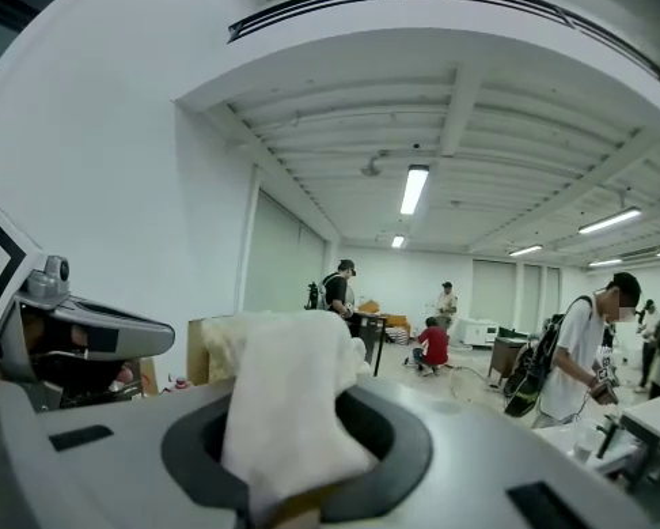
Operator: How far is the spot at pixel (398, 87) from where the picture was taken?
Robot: Approximately 1.31 m
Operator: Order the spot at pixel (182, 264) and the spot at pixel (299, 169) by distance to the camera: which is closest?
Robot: The spot at pixel (182, 264)
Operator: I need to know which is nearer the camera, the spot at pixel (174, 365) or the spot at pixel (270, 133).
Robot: The spot at pixel (174, 365)
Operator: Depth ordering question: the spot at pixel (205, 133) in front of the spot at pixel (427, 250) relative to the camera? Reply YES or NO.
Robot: YES
